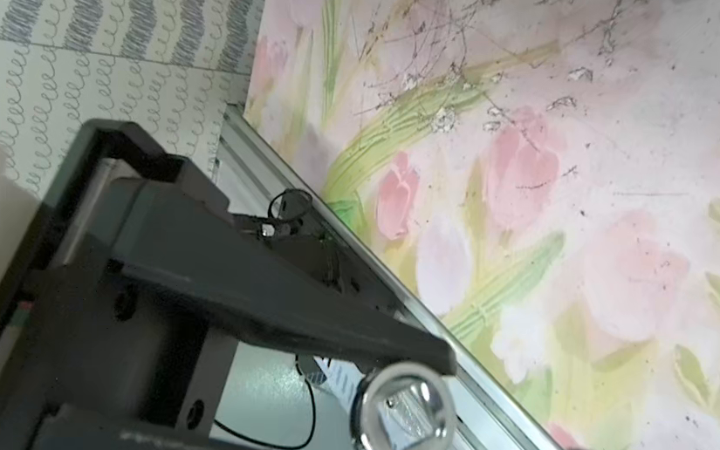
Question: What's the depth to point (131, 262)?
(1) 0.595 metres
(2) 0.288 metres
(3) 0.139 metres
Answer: 3

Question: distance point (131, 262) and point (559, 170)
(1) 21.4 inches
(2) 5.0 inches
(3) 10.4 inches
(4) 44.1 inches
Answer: 3

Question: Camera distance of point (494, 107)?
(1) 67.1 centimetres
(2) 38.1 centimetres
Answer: 2

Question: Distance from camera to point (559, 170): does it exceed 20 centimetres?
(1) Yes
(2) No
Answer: 1

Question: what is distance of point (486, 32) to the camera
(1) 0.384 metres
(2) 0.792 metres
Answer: 1

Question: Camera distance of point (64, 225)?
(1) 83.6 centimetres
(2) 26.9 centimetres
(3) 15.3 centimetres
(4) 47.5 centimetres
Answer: 3

